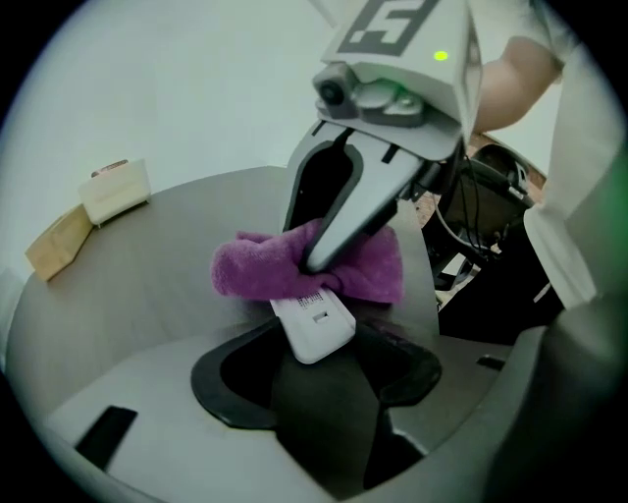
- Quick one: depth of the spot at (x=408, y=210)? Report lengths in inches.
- 15.2 inches
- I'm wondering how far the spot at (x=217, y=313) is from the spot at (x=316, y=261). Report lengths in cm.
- 9.6 centimeters
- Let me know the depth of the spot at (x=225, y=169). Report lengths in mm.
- 581 millimeters
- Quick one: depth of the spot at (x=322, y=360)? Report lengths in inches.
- 3.6 inches
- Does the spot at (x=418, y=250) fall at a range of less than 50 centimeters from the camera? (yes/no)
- Yes
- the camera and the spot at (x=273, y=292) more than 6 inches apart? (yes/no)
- No
